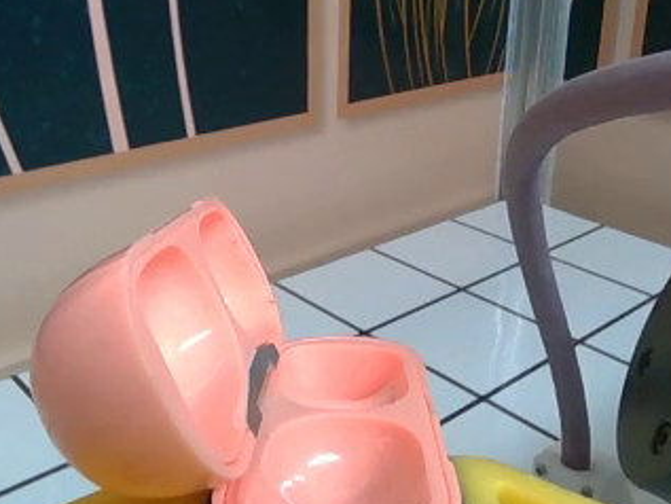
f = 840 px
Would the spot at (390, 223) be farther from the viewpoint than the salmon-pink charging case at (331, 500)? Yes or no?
Yes.
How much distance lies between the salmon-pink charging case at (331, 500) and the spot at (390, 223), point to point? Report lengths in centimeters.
68.9 cm.
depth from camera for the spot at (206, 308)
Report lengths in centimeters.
8.6 cm.
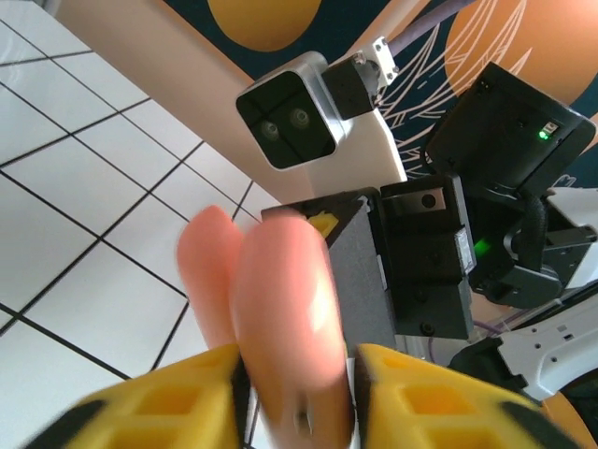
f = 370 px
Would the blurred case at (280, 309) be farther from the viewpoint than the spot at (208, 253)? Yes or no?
No.
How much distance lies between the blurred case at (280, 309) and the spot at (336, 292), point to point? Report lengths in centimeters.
5.7 cm.
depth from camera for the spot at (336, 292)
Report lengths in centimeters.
12.2 cm.
